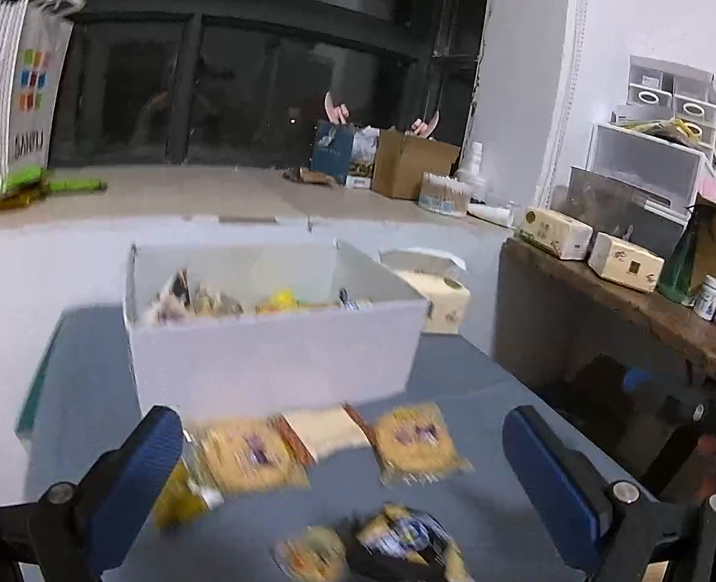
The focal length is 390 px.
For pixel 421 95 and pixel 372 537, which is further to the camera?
pixel 421 95

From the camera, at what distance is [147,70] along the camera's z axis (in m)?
0.798

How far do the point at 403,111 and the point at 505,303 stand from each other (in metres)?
0.707

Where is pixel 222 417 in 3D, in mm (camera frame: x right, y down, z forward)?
(-122, 114, 324)

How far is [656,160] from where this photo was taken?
714mm

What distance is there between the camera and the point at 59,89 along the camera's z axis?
0.695 meters

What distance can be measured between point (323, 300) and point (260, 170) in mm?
588

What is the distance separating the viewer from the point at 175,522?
0.227 metres

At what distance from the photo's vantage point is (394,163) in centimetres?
87.1

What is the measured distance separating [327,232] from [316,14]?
0.750 m

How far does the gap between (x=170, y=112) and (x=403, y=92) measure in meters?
0.732

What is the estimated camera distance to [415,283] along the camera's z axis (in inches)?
21.74

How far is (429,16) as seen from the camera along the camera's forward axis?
1043mm

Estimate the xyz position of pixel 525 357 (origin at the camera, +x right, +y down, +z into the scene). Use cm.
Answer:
(51.4, 20.1, 110.6)

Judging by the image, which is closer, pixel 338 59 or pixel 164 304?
pixel 164 304

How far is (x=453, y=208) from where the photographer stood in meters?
0.826

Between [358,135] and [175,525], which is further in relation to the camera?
[358,135]

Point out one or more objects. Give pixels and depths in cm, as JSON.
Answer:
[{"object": "wooden bench", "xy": [606, 295], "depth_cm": 61.2}, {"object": "small round snack", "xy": [312, 554], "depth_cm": 21.3}, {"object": "dark blue-and-yellow packet", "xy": [402, 544], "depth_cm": 20.4}, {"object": "white open box", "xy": [276, 357], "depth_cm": 32.7}, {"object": "cream tissue box", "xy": [440, 295], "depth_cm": 55.5}]
